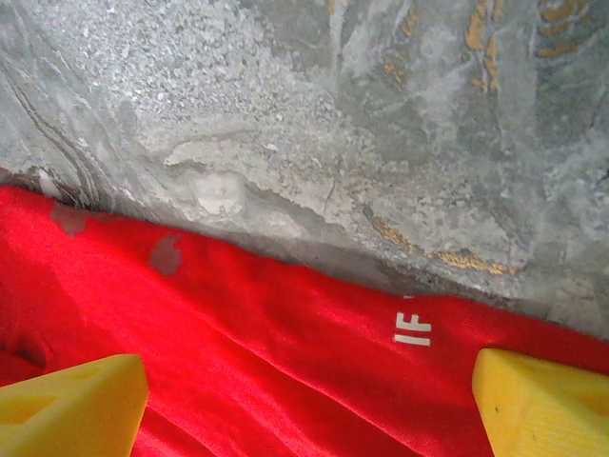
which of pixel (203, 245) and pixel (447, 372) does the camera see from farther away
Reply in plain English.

That would be pixel (203, 245).

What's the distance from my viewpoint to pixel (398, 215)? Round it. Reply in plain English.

9 centimeters or so.

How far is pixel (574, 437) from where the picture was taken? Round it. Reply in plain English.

Approximately 6 centimeters.

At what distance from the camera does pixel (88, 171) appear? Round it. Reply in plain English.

It's about 17 centimeters away.

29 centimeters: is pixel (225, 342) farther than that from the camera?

No

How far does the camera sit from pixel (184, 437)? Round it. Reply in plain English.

The camera is 18 centimeters from pixel (184, 437).

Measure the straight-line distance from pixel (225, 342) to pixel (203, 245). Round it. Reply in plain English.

4 centimeters

